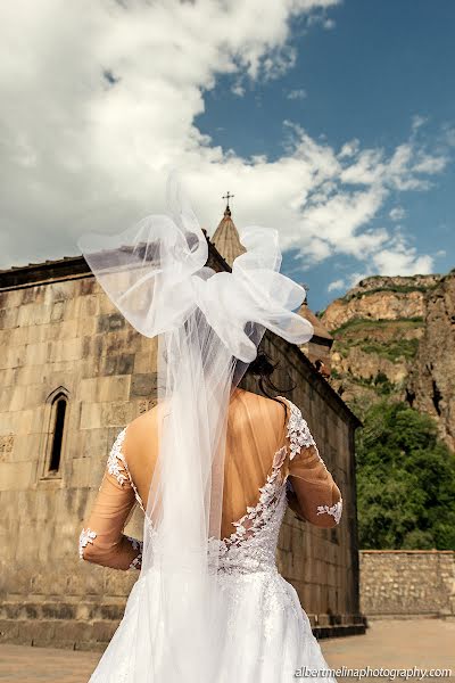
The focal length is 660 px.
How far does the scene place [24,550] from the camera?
8477 millimetres

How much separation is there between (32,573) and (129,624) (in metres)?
7.09

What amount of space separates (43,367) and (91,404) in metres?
1.13

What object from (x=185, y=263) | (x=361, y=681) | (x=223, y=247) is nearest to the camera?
(x=185, y=263)

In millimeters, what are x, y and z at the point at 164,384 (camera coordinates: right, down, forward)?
(-216, 146, 2258)

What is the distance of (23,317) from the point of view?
32.2 ft

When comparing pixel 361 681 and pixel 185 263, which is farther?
pixel 361 681

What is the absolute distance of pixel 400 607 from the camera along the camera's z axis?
85.4 feet

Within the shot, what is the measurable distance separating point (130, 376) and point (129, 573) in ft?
7.99

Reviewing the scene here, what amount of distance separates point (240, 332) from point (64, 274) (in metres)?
8.07

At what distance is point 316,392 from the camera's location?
47.8 feet

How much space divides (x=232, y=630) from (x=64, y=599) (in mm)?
6861

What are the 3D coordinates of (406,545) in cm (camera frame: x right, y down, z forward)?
(1001, 1141, 3684)

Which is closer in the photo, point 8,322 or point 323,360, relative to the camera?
point 8,322

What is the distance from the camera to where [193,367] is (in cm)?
212

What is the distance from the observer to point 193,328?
2.18m

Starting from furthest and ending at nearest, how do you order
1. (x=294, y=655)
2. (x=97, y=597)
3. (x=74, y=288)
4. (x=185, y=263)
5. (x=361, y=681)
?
(x=74, y=288) → (x=97, y=597) → (x=361, y=681) → (x=185, y=263) → (x=294, y=655)

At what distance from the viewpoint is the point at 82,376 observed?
9.01 m

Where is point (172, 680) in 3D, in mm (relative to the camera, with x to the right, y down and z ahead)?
(-148, 909, 1771)

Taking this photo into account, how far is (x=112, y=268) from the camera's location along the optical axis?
233 cm

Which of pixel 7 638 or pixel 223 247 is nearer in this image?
pixel 7 638

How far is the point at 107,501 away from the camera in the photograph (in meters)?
2.00

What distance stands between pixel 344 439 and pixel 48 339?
985 cm
